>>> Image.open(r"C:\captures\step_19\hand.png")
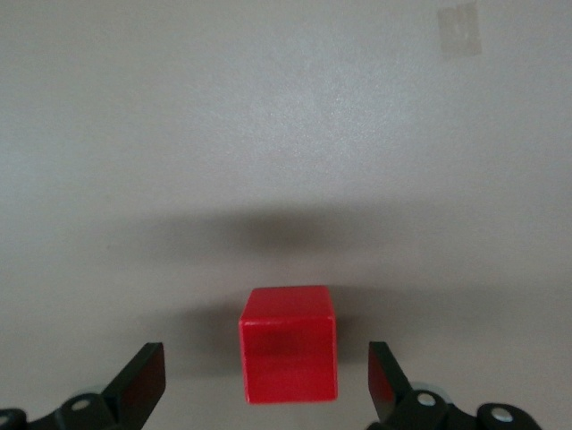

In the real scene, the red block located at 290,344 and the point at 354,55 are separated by 17cm, point to point.
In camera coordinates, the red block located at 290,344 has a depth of 18cm.
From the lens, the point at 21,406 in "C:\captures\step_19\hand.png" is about 24cm away.
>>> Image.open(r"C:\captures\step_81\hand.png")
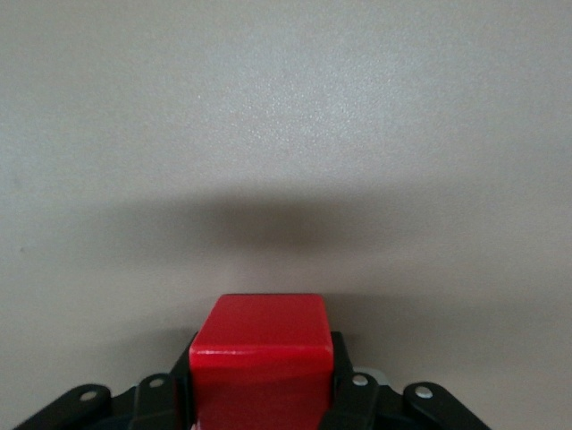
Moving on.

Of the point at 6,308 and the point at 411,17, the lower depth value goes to the point at 411,17.
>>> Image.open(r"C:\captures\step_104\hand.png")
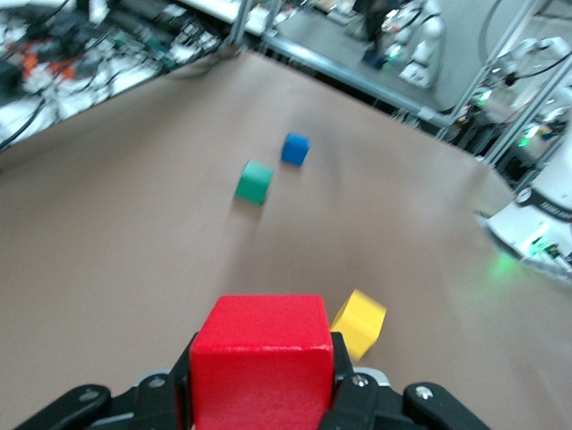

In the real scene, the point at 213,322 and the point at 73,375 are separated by 25cm, point to point.
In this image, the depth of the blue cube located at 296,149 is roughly 77cm.
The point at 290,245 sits 56cm from the camera.
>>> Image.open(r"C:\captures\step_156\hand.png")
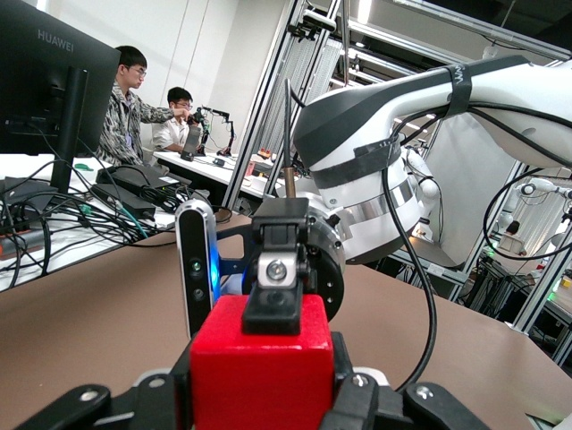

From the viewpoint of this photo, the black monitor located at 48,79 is 82cm away.
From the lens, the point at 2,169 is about 93cm away.
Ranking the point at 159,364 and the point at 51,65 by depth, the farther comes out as the point at 51,65.
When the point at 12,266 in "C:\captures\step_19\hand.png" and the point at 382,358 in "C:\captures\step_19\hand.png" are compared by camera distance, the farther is the point at 12,266 in "C:\captures\step_19\hand.png".
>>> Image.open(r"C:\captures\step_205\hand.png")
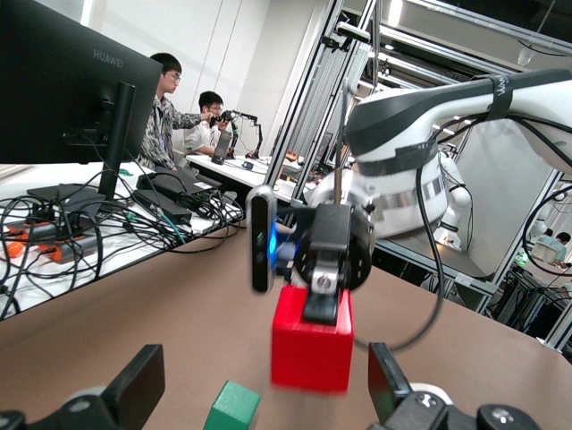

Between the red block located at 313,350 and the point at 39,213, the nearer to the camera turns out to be the red block located at 313,350.
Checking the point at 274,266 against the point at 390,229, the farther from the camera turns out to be the point at 390,229.
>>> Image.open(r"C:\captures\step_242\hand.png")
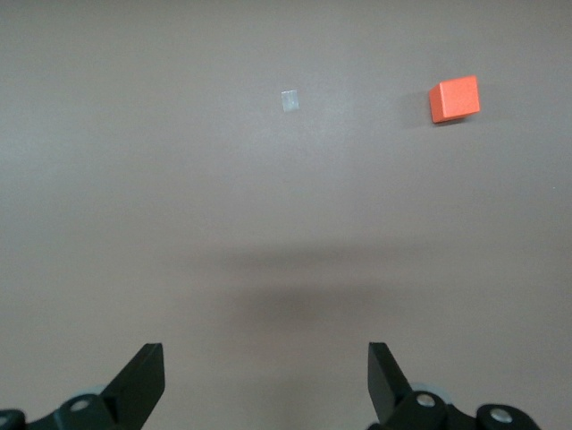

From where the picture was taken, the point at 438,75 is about 51cm away.
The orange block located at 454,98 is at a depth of 48cm.
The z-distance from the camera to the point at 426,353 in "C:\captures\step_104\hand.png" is 49cm.
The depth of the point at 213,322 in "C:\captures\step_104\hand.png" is 14cm.
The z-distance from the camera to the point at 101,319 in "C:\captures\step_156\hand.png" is 54cm.
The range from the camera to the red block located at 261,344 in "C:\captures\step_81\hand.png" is 12cm.
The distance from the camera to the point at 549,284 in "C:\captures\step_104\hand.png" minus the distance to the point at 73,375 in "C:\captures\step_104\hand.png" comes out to 50cm.
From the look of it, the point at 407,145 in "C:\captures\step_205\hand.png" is 42cm from the camera.
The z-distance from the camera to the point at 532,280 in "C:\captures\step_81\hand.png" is 16cm.
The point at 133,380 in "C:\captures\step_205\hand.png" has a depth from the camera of 12cm.
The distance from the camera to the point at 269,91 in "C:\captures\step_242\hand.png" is 53cm.
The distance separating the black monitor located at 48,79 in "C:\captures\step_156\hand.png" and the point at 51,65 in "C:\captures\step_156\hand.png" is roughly 3cm.
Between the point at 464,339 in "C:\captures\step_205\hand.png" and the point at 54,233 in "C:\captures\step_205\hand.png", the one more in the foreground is the point at 54,233 in "C:\captures\step_205\hand.png".
